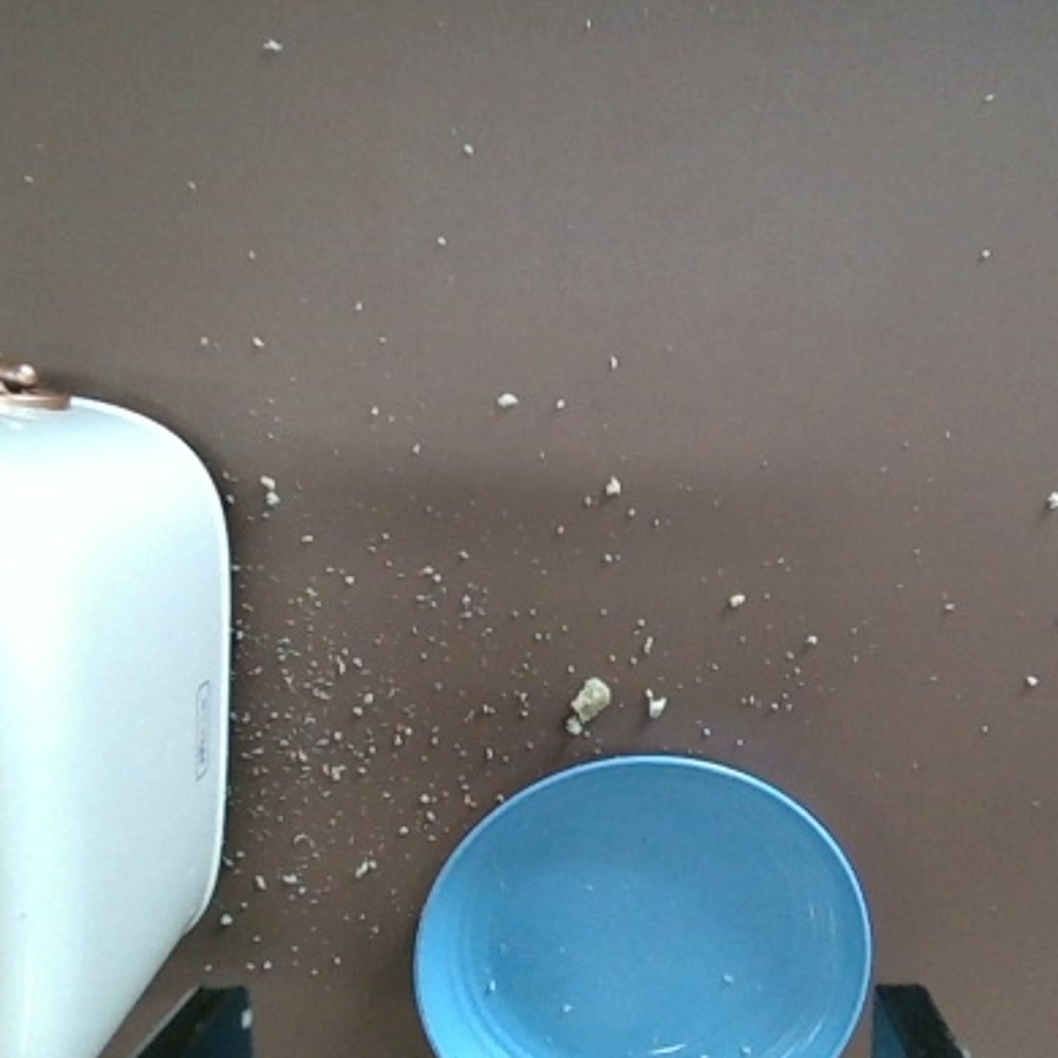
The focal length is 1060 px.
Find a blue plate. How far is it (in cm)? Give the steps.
Pixel: (643, 939)
Opposite edges: (417, 960), (868, 960)
Size in pixels = 868 − 417 = 451 px
Actual size ≈ 19.5 cm
Depth = focal length × actual size / size in pixels = 1060 × 19.5 / 451 = 45.8 cm
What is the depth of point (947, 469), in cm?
43.5
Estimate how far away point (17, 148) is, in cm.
38.2
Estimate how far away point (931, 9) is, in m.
0.394
